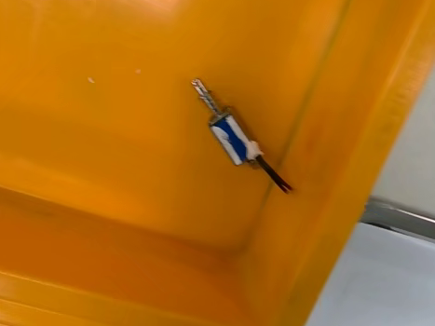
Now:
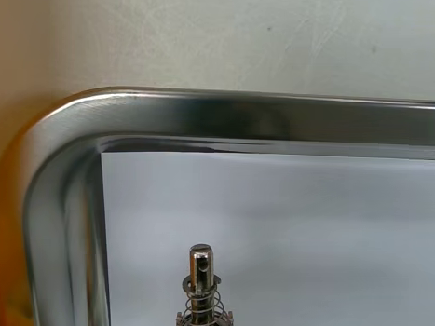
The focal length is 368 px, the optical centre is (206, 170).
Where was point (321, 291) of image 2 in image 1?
[408, 312]
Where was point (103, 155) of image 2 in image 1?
hidden
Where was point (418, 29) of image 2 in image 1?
out of view
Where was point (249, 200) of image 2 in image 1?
[393, 256]
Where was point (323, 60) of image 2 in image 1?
out of view
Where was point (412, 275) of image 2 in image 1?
out of view
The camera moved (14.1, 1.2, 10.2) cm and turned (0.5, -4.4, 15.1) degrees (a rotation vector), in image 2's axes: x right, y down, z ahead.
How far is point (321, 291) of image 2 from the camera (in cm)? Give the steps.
In image 1: (408, 312)
Lens distortion: small
Corrected for the turn = (408, 312) rotated by (-0.5, 4.4, -15.1) degrees = (480, 258)
Disparity in x = 480 − 321 = 159 px
Pixels from centre = 480 − 206 = 274 px
Depth = (focal length × move right − pixels from centre × move ahead) ÷ disparity = (368 × 14.1 − 274 × 10.2) ÷ 159 = (5188.8 − 2794.8) ÷ 159 = 2394 ÷ 159 = 15.1 cm
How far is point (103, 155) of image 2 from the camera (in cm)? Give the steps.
In image 1: hidden, so can't triangulate
Estimated depth ≈ 12.4 cm
